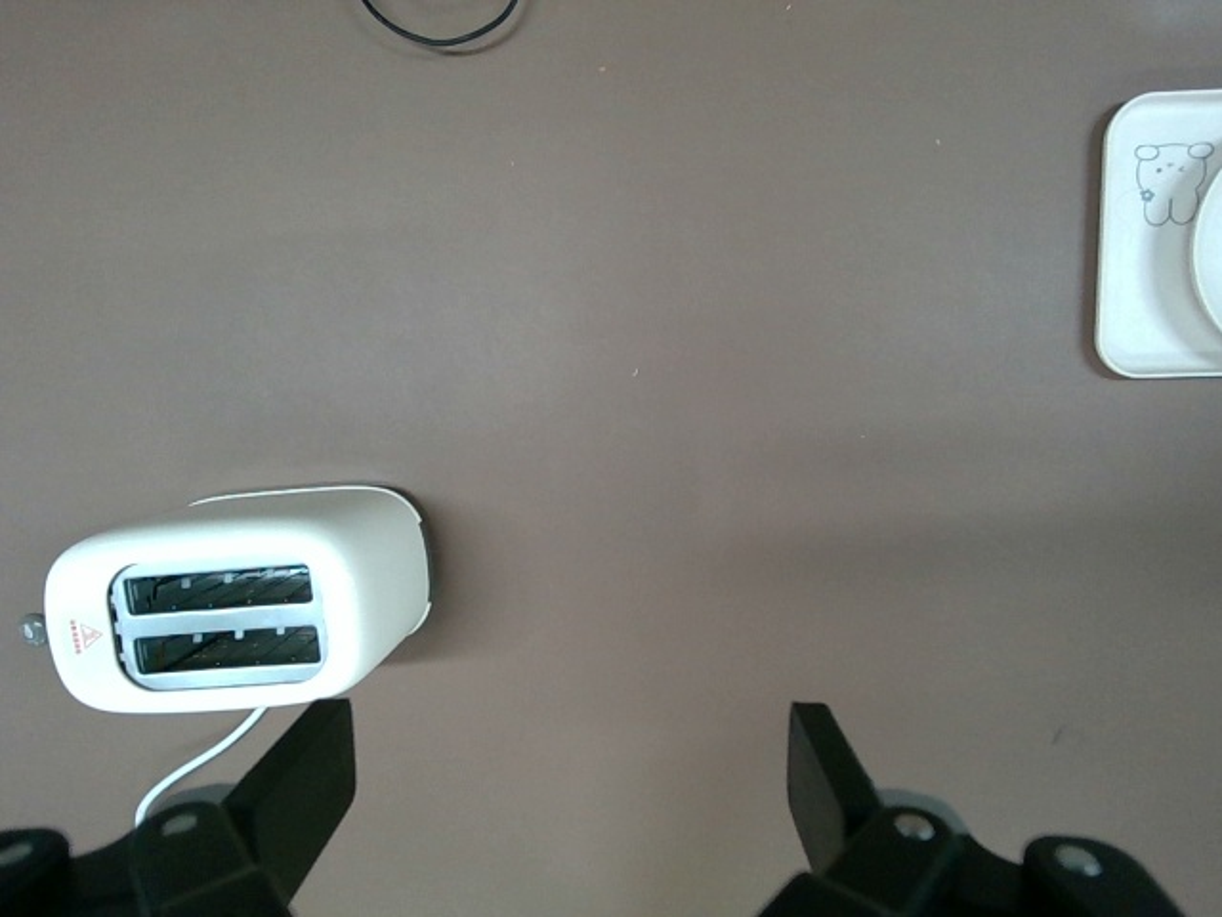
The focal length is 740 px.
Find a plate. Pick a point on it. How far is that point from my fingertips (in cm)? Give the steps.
Where the fingertips would meet: pixel (570, 746), depth ~ 16.4 cm
Plate: pixel (1156, 333), depth ~ 59.7 cm
Ahead = object depth - fingertip depth = 59.7 - 16.4 = 43.3 cm
Right of the fingertips ~ 44.9 cm
Down from the fingertips ~ -17.1 cm
Straight-line distance = sqrt(ahead**2 + right**2 + down**2) = sqrt(43.3**2 + 44.9**2 + (-17.1)**2) = 64.7 cm
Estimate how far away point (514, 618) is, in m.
0.647
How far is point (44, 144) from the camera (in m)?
0.616
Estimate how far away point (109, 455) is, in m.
0.643
